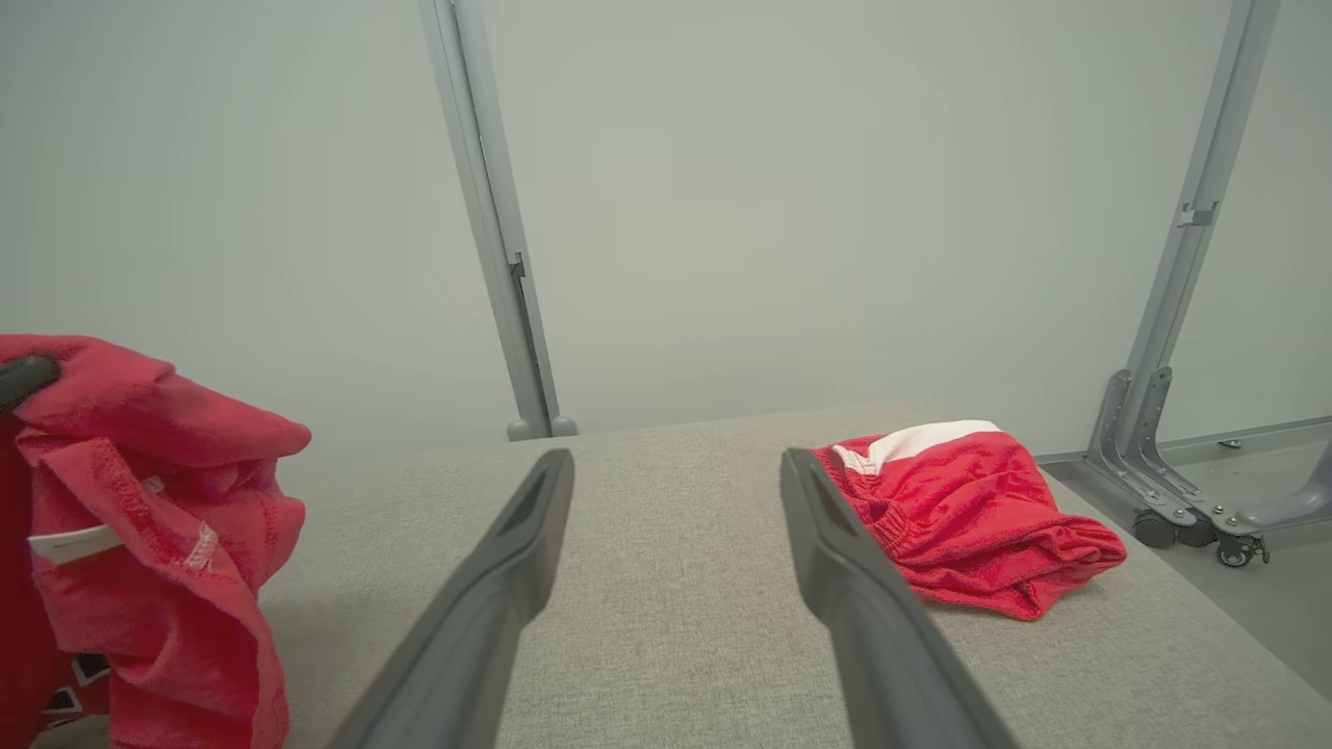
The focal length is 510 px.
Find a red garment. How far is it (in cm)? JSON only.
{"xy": [941, 482], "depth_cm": 32.9}
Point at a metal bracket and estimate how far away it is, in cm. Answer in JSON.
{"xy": [1103, 459], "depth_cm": 89.0}
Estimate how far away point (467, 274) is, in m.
0.732
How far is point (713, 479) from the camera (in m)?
0.414
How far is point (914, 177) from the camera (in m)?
0.700
